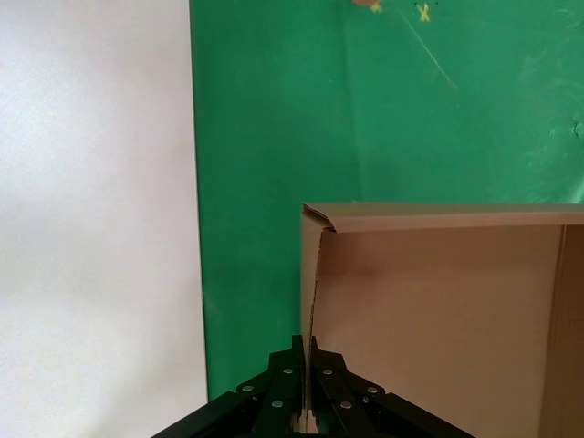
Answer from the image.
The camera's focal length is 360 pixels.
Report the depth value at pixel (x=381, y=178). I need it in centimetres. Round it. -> 26 cm.
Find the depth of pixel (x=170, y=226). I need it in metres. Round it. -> 0.22 m.
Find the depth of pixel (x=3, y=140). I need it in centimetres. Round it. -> 21 cm.
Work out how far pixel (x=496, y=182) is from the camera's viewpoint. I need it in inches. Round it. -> 11 in.
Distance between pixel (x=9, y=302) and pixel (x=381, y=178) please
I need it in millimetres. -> 246 mm.
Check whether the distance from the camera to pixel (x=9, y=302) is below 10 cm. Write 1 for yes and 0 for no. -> 0
